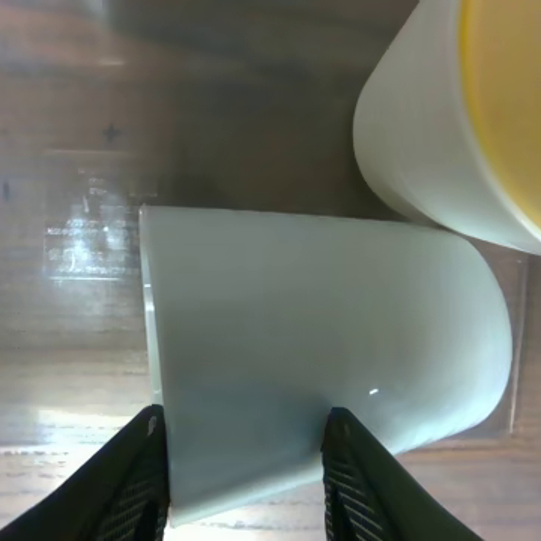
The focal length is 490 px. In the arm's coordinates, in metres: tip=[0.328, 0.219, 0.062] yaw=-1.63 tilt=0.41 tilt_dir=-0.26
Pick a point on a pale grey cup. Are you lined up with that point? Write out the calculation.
Pale grey cup: pixel (323, 346)
Where the gripper would land: (242, 447)
Offset right in the picture ≈ 0.018 m
Offset up in the picture ≈ 0.019 m
Picture right, in the arm's axes = (cos(yaw), sin(yaw)) = (cos(-1.63), sin(-1.63)) = (-0.059, -0.998)
Picture up, in the arm's axes = (-sin(yaw), cos(yaw)) = (0.998, -0.059)
Move = offset right × picture right + offset up × picture up = 0.018 × (-0.059, -0.998) + 0.019 × (0.998, -0.059) = (0.018, -0.019) m
New position = tip + move = (0.328, 0.219) + (0.018, -0.019) = (0.346, 0.200) m
Length of the move = √(0.018² + (-0.019)²) = 0.026 m
Lined up (within 0.02 m)? 0.026 ≥ 0.02, so no
